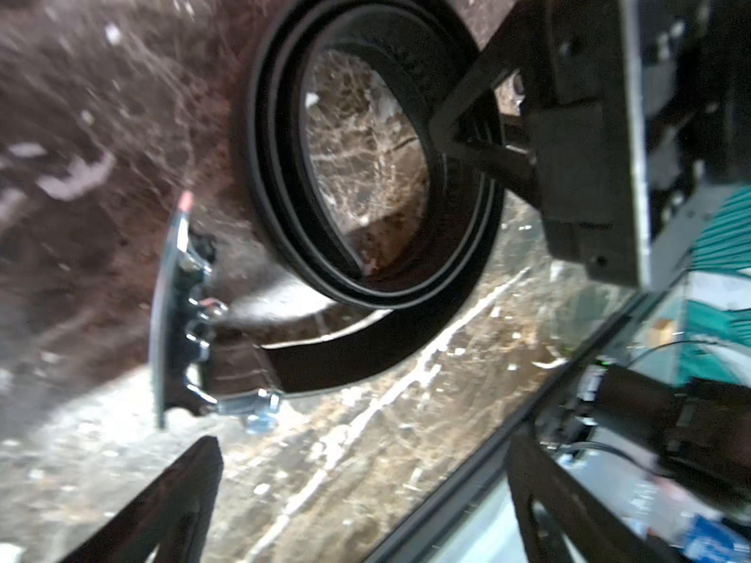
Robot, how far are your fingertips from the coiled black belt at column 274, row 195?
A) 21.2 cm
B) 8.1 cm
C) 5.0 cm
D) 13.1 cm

B

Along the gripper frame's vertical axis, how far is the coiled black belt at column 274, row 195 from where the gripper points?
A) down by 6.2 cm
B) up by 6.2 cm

B

